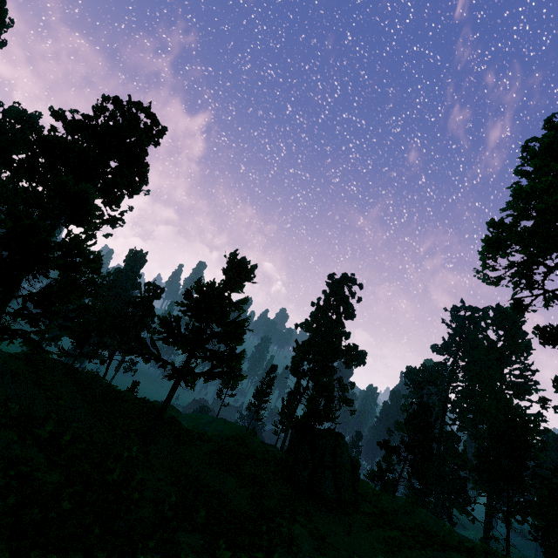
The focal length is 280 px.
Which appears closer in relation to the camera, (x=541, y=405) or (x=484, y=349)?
(x=541, y=405)

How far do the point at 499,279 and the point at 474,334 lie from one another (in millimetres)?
66283

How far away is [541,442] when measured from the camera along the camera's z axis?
2488 inches

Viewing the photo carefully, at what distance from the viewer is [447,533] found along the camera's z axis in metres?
14.8

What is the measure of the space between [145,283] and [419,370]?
6634 centimetres

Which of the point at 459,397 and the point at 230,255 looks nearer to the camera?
the point at 230,255

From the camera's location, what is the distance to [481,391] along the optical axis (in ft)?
224

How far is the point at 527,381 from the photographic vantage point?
7038cm

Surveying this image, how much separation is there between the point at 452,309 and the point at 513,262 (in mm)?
67687

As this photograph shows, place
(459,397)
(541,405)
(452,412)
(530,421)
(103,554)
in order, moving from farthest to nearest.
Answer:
1. (452,412)
2. (459,397)
3. (530,421)
4. (541,405)
5. (103,554)

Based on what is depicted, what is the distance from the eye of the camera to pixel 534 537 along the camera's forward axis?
59.2 metres

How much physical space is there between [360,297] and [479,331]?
39.3 m

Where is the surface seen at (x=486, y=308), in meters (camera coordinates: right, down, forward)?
(56.13, 7.88, 75.31)

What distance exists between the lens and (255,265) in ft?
55.0

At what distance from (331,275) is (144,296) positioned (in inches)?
1505

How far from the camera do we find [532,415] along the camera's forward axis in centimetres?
6719

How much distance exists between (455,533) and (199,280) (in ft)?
64.8

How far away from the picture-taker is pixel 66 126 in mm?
23391

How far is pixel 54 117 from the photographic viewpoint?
23.1 m

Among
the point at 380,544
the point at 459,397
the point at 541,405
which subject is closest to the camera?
the point at 380,544

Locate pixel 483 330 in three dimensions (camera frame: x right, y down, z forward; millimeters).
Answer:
(56289, 14282, 76812)

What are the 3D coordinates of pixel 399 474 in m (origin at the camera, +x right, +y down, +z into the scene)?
(19.63, 31.81, 45.34)
